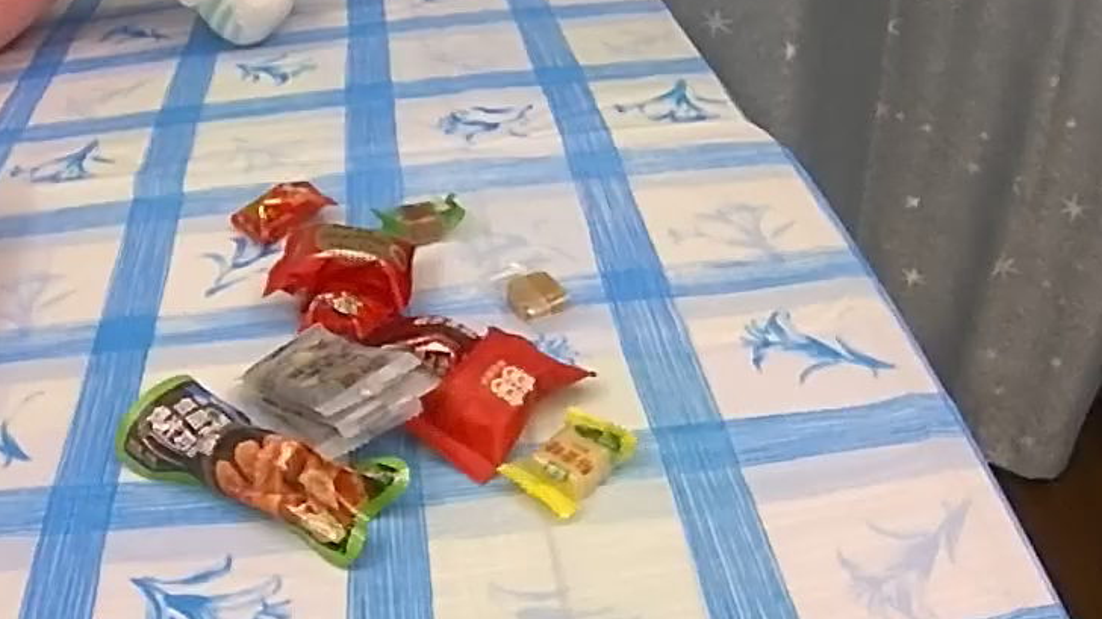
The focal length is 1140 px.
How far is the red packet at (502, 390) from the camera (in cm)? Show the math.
Real size ≈ 5.6 cm
Opposite edges: (441, 453), (541, 350)
Apparent size = sqrt((541 - 441)^2 + (453 - 350)^2) = 144 px
Distance from the camera = focal length * real size / apparent size = 1140 * 5.6 / 144 = 44.3 cm
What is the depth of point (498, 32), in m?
0.746
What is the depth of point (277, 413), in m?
0.437
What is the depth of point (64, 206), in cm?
60.4
